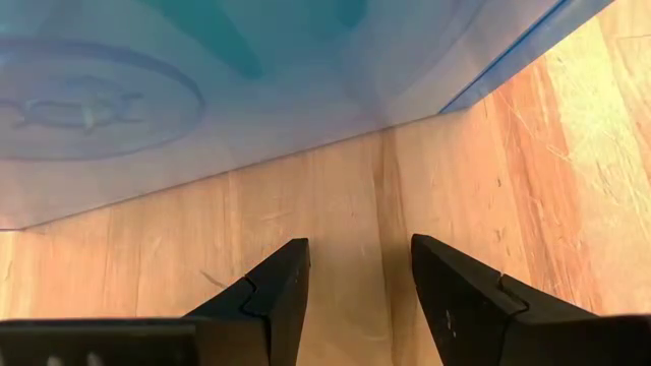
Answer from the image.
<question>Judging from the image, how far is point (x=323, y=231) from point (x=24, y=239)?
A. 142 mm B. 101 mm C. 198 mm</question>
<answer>B</answer>
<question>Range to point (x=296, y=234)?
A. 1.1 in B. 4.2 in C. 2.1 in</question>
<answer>B</answer>
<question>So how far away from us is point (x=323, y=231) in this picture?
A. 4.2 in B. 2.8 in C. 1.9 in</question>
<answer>A</answer>
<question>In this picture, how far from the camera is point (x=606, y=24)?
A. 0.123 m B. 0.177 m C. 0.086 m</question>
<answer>A</answer>
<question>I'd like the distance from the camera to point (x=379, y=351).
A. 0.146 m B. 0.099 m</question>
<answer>B</answer>
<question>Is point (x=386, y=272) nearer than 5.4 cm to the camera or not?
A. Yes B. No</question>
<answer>B</answer>
